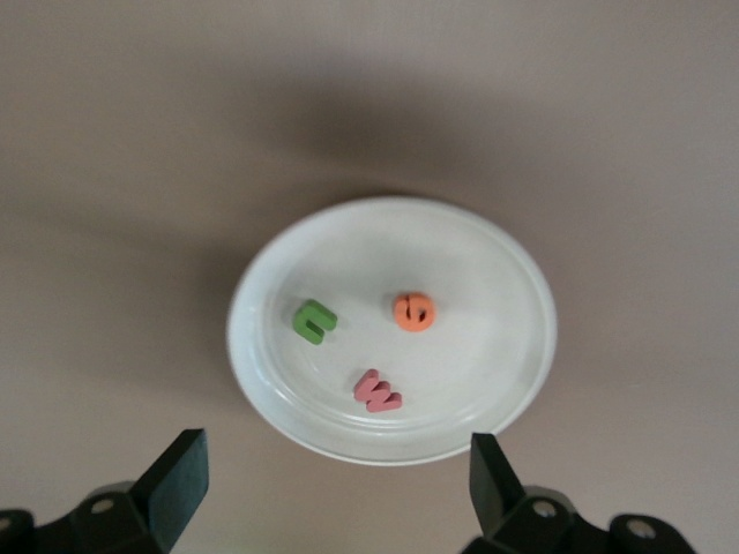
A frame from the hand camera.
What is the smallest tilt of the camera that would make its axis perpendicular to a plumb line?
64 deg
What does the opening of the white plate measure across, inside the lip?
190 mm
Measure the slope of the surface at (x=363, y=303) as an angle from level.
1 deg
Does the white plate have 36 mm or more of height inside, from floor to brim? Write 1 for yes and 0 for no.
0
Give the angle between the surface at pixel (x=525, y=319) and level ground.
32 deg
